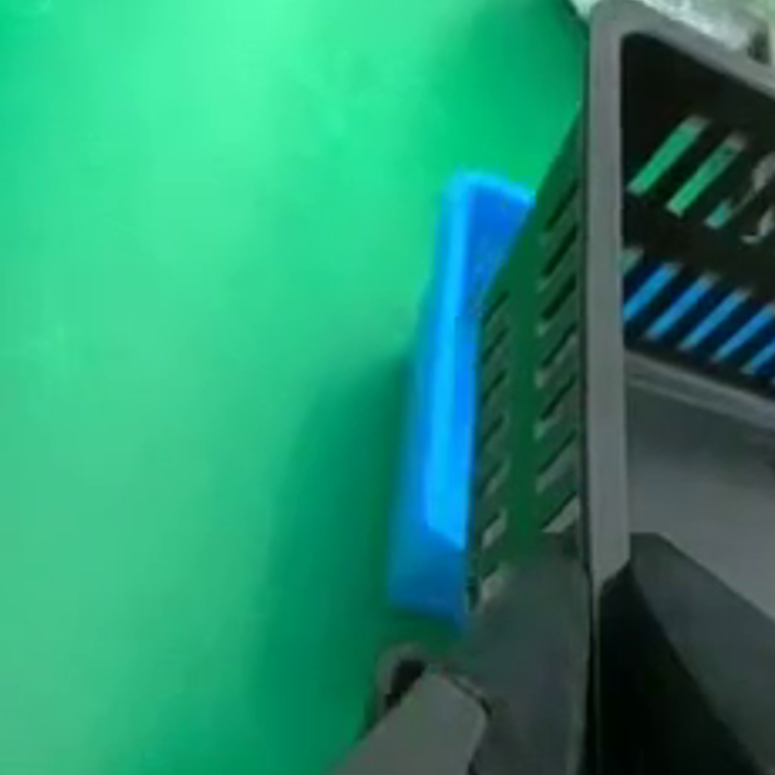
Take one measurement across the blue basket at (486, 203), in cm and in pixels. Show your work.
Actual span ≈ 11.5 cm
Opposite edges: (419, 612), (487, 176)
Span in the image = √((487 - 419)² + (612 - 176)²) = 441 px
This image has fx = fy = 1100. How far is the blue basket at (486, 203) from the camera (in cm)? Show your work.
Depth = focal length × actual span / span in the image = 1100 × 11.5 / 441 = 28.7 cm
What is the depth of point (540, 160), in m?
0.412
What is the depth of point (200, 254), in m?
0.322
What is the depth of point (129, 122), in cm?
33.5
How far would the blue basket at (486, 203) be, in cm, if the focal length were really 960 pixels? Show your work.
Depth = focal length × actual span / span in the image = 960 × 11.5 / 441 = 25.0 cm
